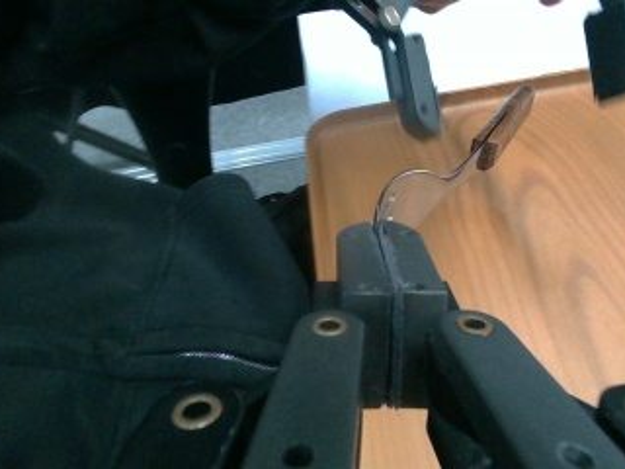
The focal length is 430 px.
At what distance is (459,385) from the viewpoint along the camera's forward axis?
64 millimetres

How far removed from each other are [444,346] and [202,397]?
39 mm

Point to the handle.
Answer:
(502,126)

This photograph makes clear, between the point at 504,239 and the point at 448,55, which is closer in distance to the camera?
the point at 504,239

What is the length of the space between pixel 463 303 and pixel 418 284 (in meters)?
0.153

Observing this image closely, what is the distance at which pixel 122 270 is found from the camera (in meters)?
0.260

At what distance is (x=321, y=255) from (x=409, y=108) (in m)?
0.119

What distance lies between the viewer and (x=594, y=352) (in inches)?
7.61

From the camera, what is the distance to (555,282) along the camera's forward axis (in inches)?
8.67

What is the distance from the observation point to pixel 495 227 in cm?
25.1

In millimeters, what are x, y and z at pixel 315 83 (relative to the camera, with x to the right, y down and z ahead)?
(3, -140, 393)

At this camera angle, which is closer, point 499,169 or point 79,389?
point 79,389

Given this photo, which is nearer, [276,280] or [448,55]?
[276,280]

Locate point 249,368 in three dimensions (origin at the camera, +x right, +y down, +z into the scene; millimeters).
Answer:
(-32, 69, 220)

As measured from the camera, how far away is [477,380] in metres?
0.059

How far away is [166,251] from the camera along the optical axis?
27.5 cm

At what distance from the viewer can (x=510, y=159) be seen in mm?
285

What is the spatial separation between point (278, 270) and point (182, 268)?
2.34 inches
